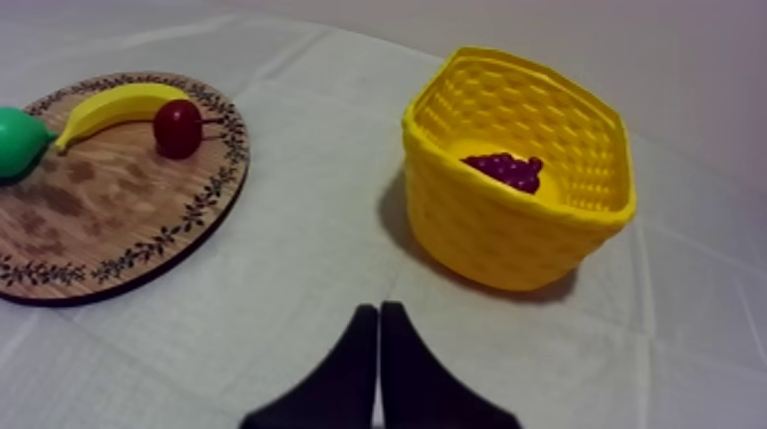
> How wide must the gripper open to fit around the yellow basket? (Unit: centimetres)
~16.7 centimetres.
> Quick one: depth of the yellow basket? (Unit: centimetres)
~29.5 centimetres.
